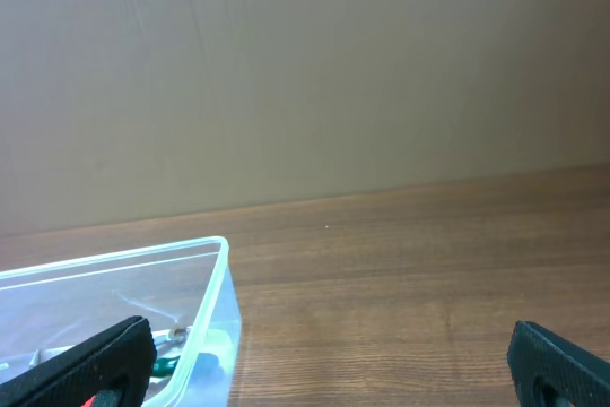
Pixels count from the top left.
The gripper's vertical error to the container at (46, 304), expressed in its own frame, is 17.5 centimeters down.
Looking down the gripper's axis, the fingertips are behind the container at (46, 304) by 21.6 centimeters.
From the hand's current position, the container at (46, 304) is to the left.
